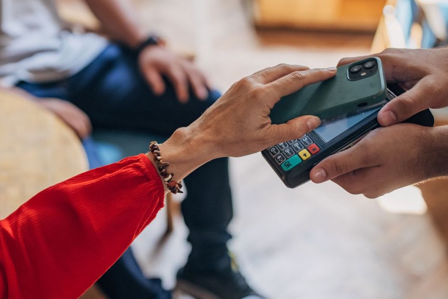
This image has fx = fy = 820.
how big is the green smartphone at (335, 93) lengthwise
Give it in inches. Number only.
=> 5.7
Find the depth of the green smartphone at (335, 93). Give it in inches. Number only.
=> 38.5
